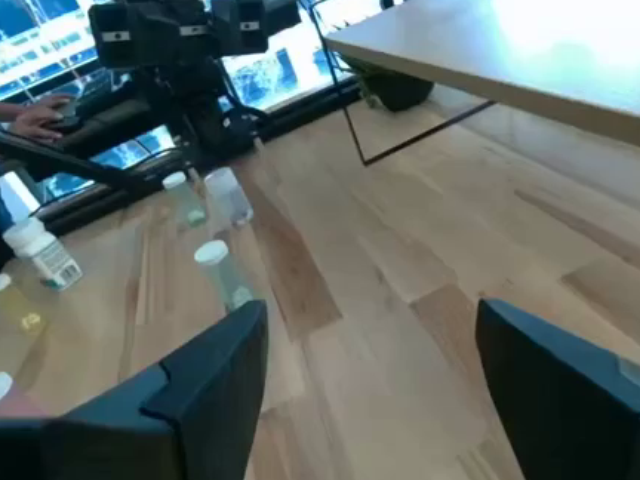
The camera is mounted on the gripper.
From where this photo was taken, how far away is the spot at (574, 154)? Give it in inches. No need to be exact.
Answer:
Around 17in.
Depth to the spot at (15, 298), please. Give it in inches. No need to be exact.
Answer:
Looks like 20in.
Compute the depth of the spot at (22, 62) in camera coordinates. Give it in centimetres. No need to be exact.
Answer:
287cm.
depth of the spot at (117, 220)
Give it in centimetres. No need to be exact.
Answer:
Roughly 70cm.
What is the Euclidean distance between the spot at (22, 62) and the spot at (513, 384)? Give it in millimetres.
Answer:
Estimated: 3478mm.
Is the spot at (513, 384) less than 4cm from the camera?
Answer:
Nope
